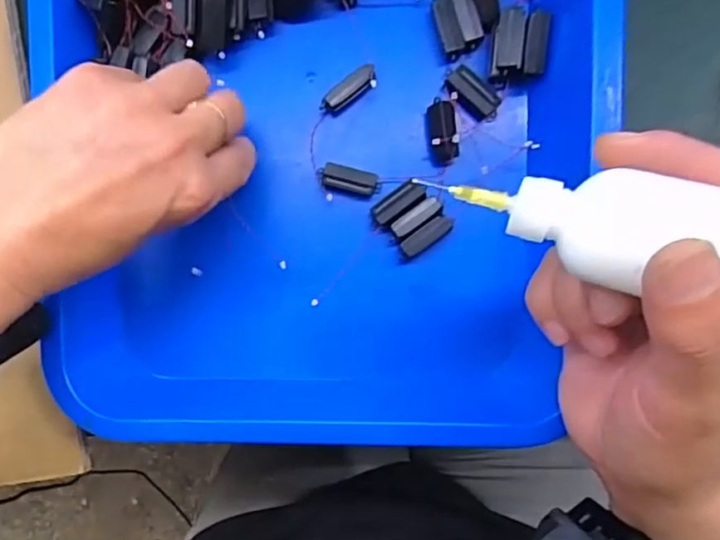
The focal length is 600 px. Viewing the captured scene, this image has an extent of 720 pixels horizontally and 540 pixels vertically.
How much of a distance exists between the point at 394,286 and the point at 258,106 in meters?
0.122

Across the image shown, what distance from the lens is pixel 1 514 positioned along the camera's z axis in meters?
0.990

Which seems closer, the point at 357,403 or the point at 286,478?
the point at 357,403

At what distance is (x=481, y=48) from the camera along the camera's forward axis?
333 millimetres

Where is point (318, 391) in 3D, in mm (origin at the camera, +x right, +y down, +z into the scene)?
(-23, 67, 325)

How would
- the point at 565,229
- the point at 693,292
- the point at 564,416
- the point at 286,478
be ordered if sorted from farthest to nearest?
the point at 286,478
the point at 564,416
the point at 565,229
the point at 693,292

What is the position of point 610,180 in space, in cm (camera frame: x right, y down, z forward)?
(7.6, -2.7, 20.9)

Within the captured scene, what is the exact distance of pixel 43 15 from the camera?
0.940 ft

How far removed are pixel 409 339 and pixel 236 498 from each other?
254 millimetres

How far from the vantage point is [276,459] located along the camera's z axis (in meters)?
0.491

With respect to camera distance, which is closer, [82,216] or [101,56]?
[82,216]

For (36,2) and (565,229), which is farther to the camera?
(36,2)

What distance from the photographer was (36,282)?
8.68 inches

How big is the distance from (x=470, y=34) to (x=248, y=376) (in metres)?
0.206

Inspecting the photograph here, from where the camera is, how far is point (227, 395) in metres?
0.318

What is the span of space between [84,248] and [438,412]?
0.619 ft

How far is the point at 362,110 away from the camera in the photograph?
0.334 metres

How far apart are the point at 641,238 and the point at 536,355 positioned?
0.103 metres

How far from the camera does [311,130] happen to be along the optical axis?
33.1 cm

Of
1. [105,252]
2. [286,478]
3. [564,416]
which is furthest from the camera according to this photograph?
[286,478]

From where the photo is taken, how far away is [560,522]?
0.284 metres

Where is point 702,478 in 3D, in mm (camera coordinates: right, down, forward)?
(120, 75, 233)

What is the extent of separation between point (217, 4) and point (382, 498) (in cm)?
33.7
